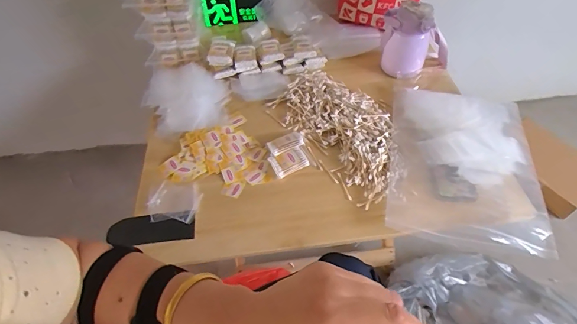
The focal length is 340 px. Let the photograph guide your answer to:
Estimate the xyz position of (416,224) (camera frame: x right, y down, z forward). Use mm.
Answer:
(232, 113, 625)

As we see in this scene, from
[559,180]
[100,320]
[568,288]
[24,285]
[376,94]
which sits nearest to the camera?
[24,285]

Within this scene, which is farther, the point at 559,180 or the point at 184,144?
the point at 559,180

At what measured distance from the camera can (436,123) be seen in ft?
2.44

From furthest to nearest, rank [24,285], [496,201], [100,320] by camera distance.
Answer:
[496,201]
[100,320]
[24,285]

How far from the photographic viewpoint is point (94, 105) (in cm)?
105.3

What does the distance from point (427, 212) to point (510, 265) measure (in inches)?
24.29

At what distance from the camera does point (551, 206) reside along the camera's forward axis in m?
1.17

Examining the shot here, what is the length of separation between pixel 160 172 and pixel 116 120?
1.654 feet

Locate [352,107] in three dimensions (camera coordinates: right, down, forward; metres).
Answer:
(0.145, -0.122, 0.778)

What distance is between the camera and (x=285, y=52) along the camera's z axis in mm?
915

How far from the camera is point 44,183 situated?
145.7cm

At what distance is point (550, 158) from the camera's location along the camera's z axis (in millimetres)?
1240

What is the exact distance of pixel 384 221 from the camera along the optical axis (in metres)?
0.63

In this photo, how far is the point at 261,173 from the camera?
0.73 metres

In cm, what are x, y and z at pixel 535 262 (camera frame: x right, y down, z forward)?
(77.1, 31.2, 107.4)

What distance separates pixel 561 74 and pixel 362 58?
3.939 feet

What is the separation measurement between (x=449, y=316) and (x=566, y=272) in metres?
0.45

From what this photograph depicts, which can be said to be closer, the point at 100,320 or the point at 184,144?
the point at 100,320

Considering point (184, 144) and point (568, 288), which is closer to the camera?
point (184, 144)

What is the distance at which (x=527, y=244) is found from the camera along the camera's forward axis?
57.5 cm

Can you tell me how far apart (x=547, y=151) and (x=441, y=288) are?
0.71 metres

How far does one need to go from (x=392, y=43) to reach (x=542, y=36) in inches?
41.50
